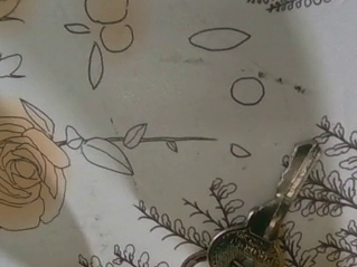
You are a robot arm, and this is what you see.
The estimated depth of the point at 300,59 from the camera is 3 in.
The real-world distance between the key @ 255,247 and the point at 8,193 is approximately 2 in.
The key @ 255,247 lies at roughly 3 in from the camera.
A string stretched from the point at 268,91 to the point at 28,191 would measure 2 in.
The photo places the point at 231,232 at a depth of 3 in.
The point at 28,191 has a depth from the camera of 4 in.
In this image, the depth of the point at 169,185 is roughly 4 in.
